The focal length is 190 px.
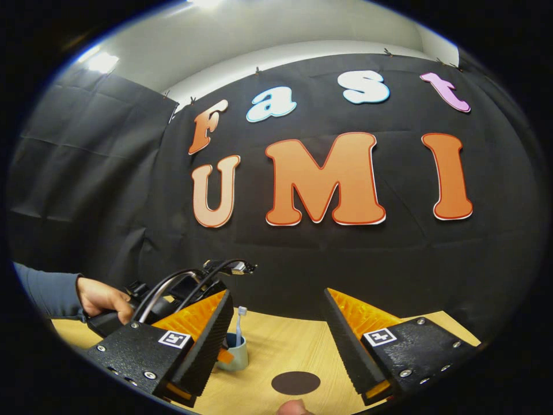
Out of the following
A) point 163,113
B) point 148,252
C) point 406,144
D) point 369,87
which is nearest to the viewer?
point 406,144

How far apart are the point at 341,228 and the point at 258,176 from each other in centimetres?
34.8

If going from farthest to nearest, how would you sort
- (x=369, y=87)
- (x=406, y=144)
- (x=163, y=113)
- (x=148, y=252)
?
(x=163, y=113)
(x=148, y=252)
(x=369, y=87)
(x=406, y=144)

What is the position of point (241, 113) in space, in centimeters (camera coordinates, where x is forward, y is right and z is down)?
(79.1, -17.1, -52.1)

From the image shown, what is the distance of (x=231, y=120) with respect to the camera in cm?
80.8

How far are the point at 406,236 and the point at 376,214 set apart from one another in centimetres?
11.2

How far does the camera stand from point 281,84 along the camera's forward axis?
717mm

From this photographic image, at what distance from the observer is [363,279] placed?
1.465 ft

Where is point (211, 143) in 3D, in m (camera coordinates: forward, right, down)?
(0.841, -0.322, -0.363)

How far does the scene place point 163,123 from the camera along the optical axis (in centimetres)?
101.3

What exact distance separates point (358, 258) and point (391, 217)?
157mm

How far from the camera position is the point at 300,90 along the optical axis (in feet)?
2.131

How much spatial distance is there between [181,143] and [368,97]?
103.8cm

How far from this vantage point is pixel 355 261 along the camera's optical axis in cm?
46.5

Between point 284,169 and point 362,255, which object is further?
point 284,169

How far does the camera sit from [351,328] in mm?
79

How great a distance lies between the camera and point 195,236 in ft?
2.577

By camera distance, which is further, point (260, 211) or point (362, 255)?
point (260, 211)

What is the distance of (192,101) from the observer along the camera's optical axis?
1119 millimetres

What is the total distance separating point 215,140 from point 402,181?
2.676 ft

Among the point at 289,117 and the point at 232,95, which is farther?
the point at 232,95

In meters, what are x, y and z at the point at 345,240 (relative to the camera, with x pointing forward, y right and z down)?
(0.487, 0.193, 0.104)

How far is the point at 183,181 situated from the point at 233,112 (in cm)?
48.7
